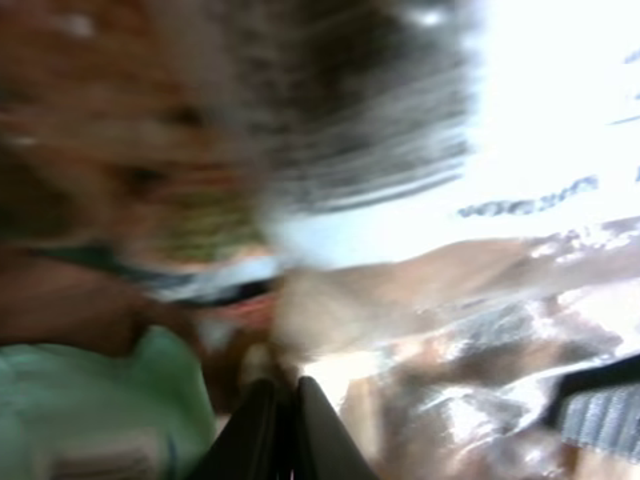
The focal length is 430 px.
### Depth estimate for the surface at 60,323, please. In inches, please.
Maybe 2.5 inches.

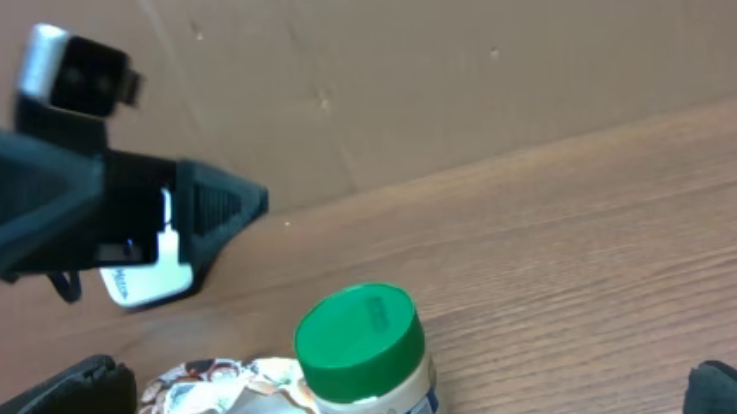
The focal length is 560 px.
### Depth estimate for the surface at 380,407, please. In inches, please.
Maybe 11.0 inches.

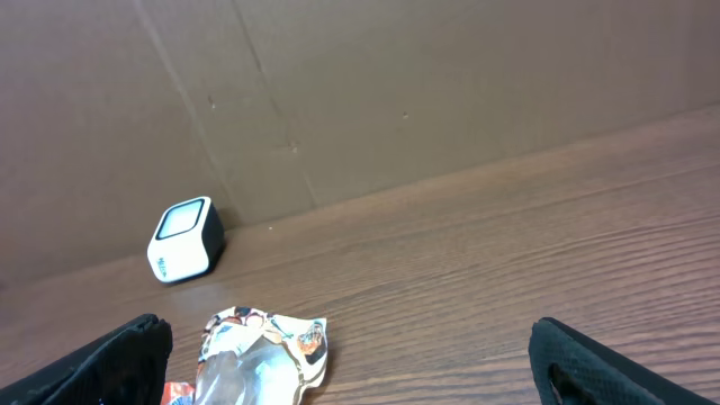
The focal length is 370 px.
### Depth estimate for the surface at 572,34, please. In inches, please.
Maybe 20.6 inches.

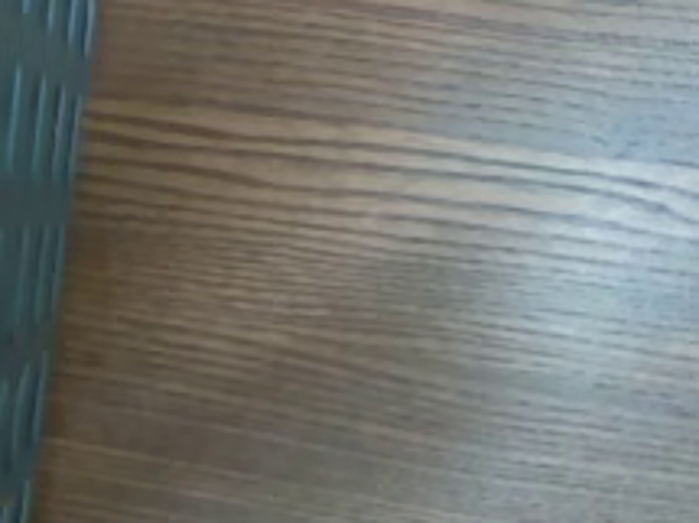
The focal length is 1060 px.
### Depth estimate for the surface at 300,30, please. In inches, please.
Maybe 13.4 inches.

